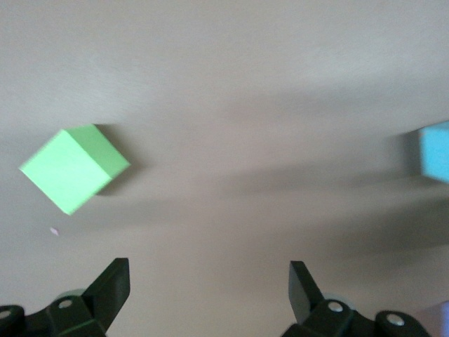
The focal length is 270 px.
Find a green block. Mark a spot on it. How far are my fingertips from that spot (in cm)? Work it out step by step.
Where the fingertips would meet: pixel (209, 274), depth: about 16.4 cm
Green block: pixel (78, 161), depth: about 25.8 cm
Ahead = object depth - fingertip depth = 25.8 - 16.4 = 9.4 cm
Right of the fingertips: about -13.1 cm
Down from the fingertips: about -7.2 cm
Total distance = sqrt(ahead^2 + right^2 + down^2) = sqrt(9.4^2 + (-13.1)^2 + (-7.2)^2) = 17.7 cm
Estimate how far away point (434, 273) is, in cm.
37.2
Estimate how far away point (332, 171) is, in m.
0.33
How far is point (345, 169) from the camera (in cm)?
33.1
